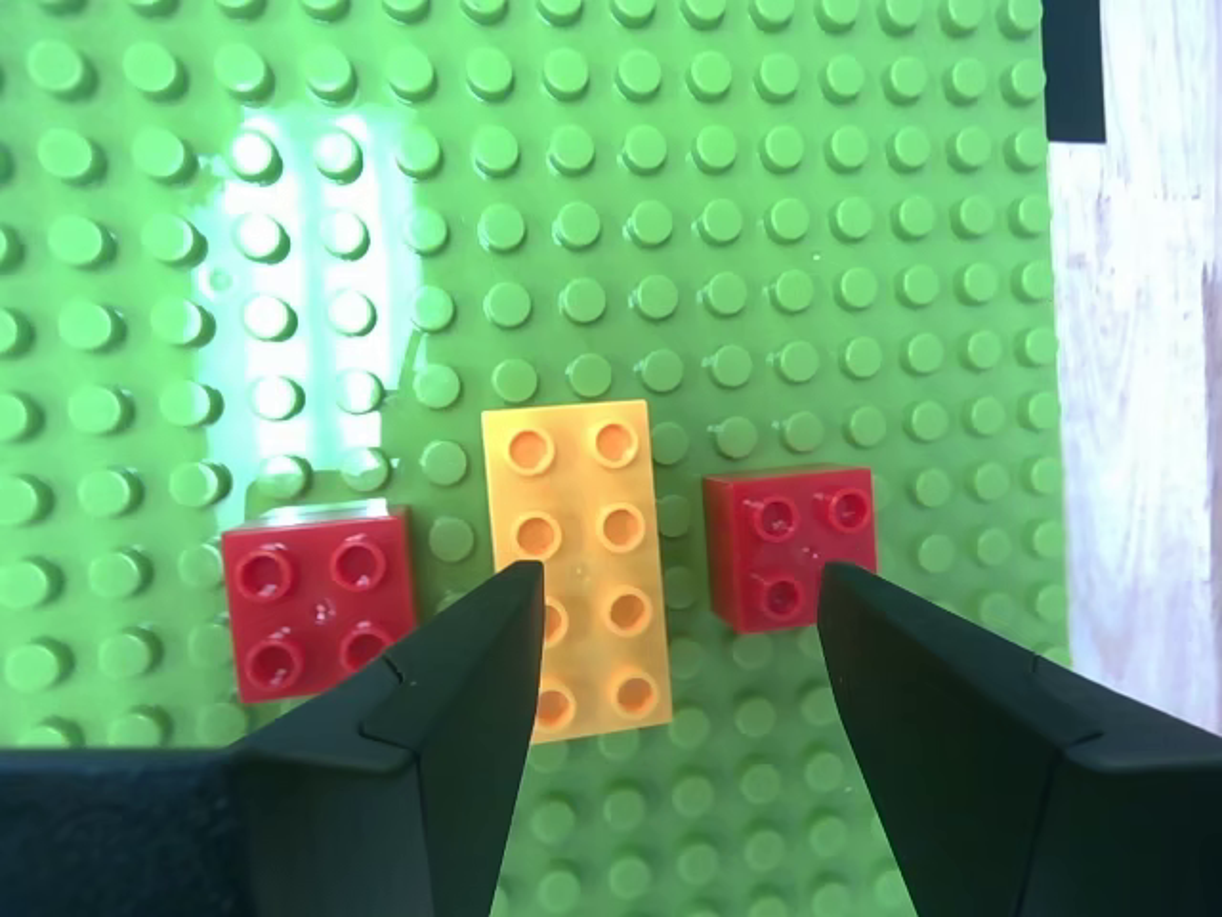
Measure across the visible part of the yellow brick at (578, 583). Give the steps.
Physical span ≈ 6.5 cm
Endpoints: (563, 407), (592, 734)
Span in the image = √((592 - 563)² + (734 - 407)²) = 328 px
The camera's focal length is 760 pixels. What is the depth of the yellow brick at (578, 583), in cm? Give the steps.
Distance = focal length × physical span / span in the image = 760 × 6.5 / 328 = 15.1 cm
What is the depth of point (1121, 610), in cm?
19.7
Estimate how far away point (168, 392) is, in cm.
14.8
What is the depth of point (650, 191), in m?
0.166
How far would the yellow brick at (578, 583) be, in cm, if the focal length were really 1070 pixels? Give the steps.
Distance = focal length × physical span / span in the image = 1070 × 6.5 / 328 = 21.2 cm
